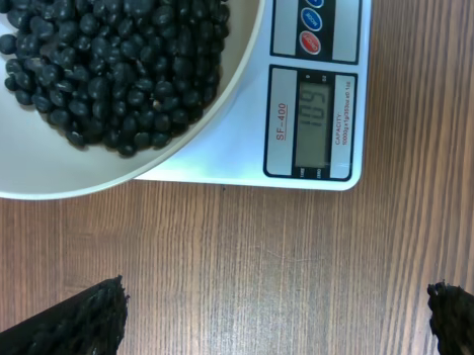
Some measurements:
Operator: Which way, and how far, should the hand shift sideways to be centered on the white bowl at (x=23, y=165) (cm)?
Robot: left: 11.6 centimetres
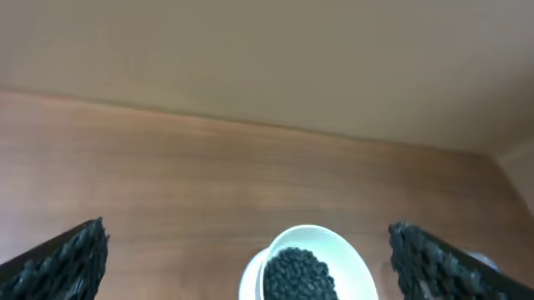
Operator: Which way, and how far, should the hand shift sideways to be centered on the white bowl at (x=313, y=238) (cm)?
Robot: right: 8.2 centimetres
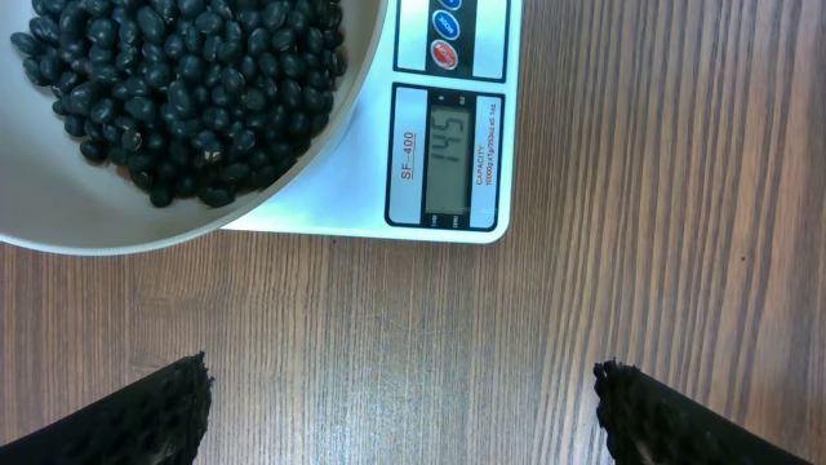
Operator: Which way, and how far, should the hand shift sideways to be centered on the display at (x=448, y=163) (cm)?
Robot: right: 1.7 centimetres
